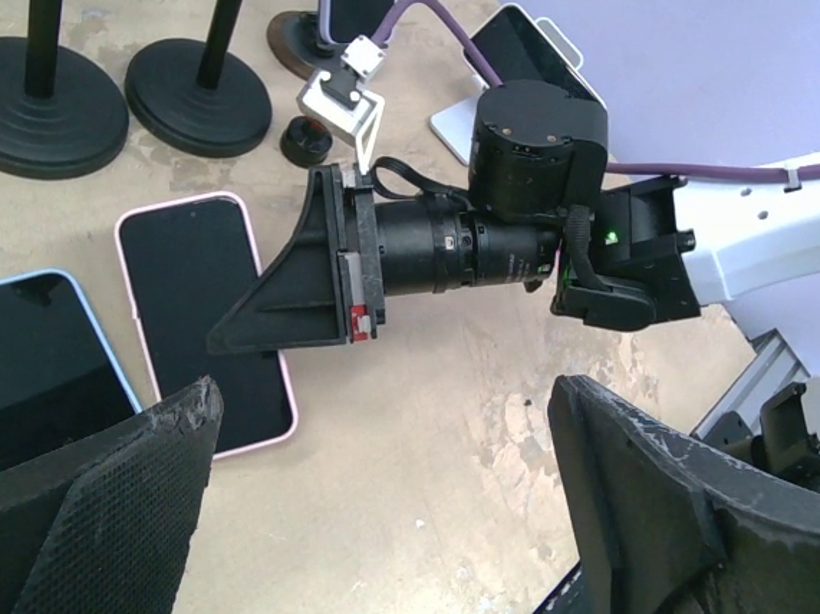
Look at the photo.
Question: does the gripper need to shift left to line up with the phone at 38,383
[1] No
[2] Yes
Answer: [2]

Question: How far forward of the tool tip is the phone at 38,383, along the tool axis?
[1] 4.0 in
[2] 8.7 in
Answer: [1]

